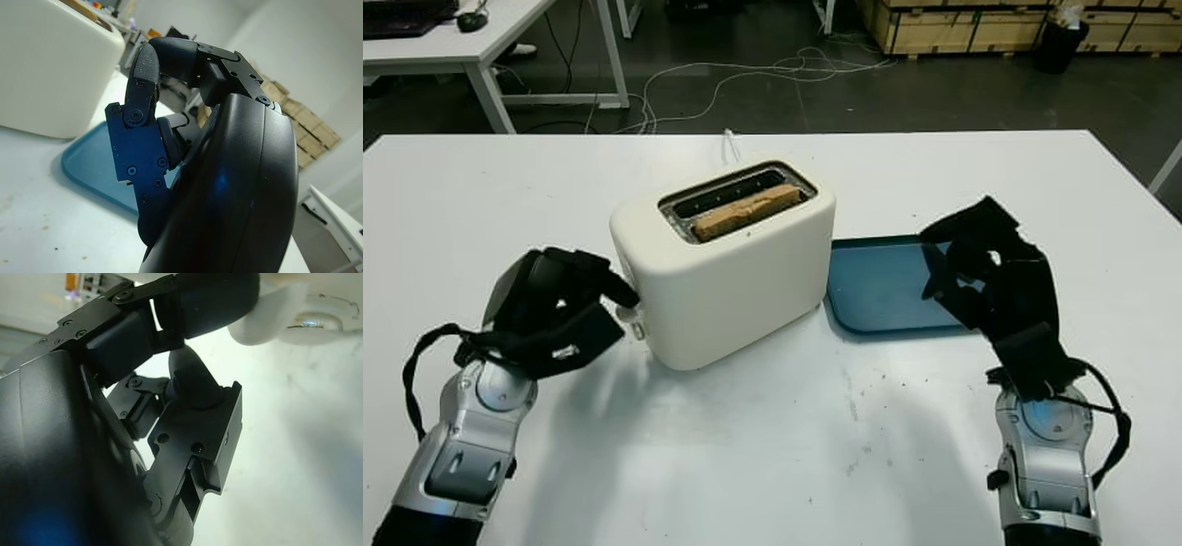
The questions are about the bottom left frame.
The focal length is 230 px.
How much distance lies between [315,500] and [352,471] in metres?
0.026

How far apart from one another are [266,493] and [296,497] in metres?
0.021

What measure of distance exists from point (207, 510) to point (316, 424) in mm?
124

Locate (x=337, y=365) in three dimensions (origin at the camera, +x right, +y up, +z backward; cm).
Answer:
(8.3, 2.3, -13.4)

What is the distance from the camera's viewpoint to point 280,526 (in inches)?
6.00

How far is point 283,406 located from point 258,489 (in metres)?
0.060

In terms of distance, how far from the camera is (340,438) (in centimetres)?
12.9

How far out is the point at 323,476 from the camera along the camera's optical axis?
0.440 feet

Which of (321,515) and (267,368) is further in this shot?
(267,368)

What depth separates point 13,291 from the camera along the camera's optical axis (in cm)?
278.7

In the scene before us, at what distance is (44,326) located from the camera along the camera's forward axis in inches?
122.33

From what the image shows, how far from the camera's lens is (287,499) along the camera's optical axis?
150mm

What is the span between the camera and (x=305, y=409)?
0.146 metres

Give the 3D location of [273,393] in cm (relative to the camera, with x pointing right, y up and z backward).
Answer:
(6.2, 1.1, -16.4)

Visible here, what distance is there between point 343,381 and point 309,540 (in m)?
0.090

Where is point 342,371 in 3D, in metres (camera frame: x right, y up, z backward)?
(0.084, 0.020, -0.132)

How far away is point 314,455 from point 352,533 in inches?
1.61

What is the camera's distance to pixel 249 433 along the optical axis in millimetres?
177

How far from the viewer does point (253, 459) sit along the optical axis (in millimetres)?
173

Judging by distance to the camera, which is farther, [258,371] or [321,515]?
[258,371]
